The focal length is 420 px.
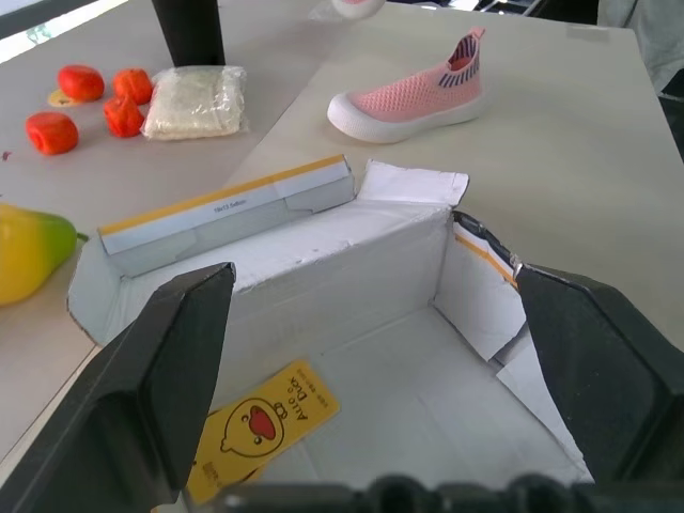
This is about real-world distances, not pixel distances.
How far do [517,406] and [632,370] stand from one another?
0.168 meters

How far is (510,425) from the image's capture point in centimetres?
20.8

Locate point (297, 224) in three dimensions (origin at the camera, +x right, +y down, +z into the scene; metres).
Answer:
(-0.024, -0.018, 0.230)

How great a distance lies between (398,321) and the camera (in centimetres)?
24.4

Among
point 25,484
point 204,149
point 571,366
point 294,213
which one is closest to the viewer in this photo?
point 25,484

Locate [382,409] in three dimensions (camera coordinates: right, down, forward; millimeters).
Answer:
(20, 77, 213)

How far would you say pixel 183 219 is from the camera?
217 millimetres

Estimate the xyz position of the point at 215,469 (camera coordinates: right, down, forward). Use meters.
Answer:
(-0.056, 0.094, 0.185)

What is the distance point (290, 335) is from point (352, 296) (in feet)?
0.119

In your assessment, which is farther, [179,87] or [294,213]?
[179,87]

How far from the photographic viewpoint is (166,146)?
367mm

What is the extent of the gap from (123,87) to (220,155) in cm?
14.1

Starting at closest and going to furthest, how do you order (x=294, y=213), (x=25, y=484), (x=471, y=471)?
(x=25, y=484) → (x=471, y=471) → (x=294, y=213)

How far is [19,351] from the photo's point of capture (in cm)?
23.7

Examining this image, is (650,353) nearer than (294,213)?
Yes

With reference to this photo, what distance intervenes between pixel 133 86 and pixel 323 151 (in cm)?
20.6

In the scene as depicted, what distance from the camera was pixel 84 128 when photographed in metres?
0.391

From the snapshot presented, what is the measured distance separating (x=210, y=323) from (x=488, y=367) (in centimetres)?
18.5

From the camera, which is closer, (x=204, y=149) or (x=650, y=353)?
(x=650, y=353)

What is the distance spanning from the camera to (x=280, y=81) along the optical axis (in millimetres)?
443

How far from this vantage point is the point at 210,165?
0.349 metres

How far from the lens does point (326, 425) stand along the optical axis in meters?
0.203

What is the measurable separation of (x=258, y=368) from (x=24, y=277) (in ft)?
0.529
